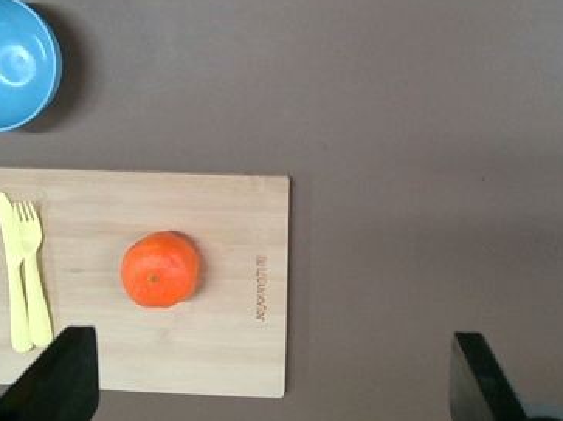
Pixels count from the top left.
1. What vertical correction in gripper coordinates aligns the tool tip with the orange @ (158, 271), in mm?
It's 101 mm down.
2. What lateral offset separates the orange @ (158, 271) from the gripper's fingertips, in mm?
Probably 138 mm to the left.
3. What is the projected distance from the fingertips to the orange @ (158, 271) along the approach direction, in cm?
Estimated 40.0 cm.
